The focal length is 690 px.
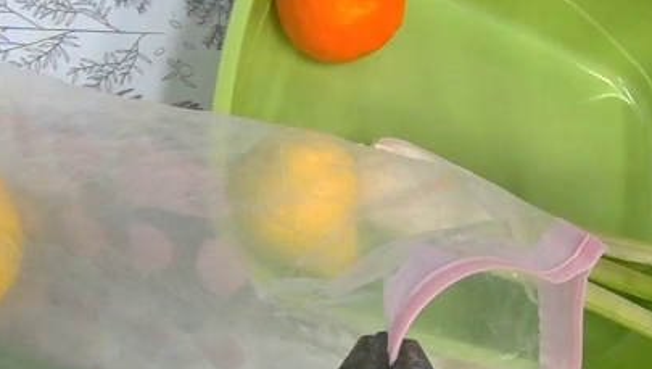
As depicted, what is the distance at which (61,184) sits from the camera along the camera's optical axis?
0.34 m

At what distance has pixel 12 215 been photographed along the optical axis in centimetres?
33.1

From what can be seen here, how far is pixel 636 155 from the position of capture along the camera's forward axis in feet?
1.71

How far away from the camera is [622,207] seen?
0.50 meters

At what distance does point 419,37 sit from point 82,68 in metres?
0.22

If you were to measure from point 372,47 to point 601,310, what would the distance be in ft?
0.70

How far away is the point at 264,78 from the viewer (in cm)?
44.1

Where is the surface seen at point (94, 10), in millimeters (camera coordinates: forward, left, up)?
(424, 131, 98)

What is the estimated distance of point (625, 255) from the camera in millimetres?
415

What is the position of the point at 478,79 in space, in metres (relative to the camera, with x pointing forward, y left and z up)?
(0.494, -0.109, 0.074)

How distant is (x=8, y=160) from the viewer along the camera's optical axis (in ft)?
1.12

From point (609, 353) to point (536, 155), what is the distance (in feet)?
0.49

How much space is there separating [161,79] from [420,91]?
6.59 inches

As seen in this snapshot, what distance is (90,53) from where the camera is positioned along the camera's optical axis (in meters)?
0.42

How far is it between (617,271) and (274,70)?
0.810 ft

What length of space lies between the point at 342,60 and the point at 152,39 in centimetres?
11.2

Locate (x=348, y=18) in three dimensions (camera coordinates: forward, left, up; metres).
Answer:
(0.420, -0.015, 0.096)

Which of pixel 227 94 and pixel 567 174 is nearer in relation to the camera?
pixel 227 94

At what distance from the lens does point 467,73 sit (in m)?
0.49
